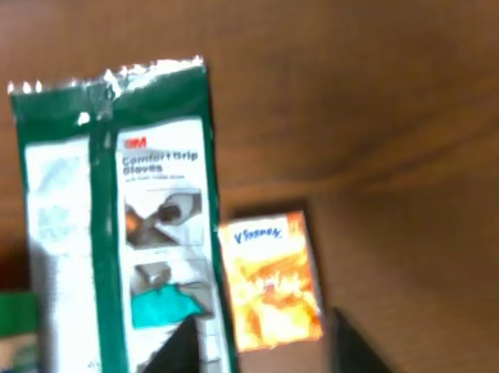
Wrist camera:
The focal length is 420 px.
After rotating the photo 90 degrees counterclockwise, is the large green foil pouch located at [114, 132] higher or lower than the orange packet located at [266, 245]?
(a) higher
(b) lower
Answer: (b) lower
Seen from the camera, in which direction would pushing the large green foil pouch located at [114, 132] sideways first bring it nearer to the orange packet located at [266, 245]: right or left?
(a) left
(b) right
Answer: (b) right
